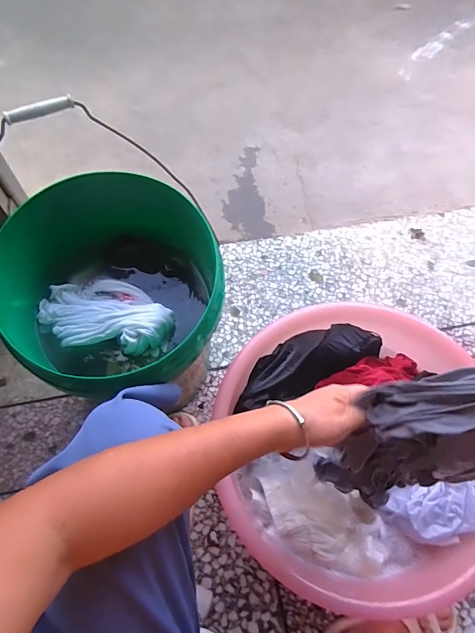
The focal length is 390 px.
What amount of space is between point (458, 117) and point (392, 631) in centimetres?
133.7

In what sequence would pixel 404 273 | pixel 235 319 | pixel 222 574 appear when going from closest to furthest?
pixel 222 574 → pixel 235 319 → pixel 404 273

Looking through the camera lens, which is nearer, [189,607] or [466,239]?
[189,607]

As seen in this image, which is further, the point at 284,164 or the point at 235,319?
the point at 284,164

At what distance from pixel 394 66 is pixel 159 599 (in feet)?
5.149

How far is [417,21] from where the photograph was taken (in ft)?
4.842

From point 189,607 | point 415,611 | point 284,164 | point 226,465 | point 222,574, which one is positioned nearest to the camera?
point 226,465

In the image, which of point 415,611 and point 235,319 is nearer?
point 415,611

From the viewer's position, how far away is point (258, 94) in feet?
4.075

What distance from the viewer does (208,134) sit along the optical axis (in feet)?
3.810

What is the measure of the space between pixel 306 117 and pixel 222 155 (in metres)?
0.295

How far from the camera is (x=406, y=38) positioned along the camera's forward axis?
1428mm

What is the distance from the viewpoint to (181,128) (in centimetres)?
115.8

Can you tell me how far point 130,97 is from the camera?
1.195 m

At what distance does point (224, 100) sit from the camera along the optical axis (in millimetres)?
1221

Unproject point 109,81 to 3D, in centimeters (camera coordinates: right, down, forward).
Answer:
(-38.6, -68.6, 122.4)

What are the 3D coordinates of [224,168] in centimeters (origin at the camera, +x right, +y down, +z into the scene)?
(-4.1, -38.8, 110.3)

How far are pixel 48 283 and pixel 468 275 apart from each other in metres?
0.935

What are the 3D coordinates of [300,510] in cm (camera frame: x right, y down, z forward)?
(10.7, 33.2, 63.9)

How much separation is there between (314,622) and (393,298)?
0.693 meters

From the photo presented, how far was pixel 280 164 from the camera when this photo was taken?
111.7 centimetres

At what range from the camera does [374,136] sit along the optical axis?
47.66 inches

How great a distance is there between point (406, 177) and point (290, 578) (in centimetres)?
102.6
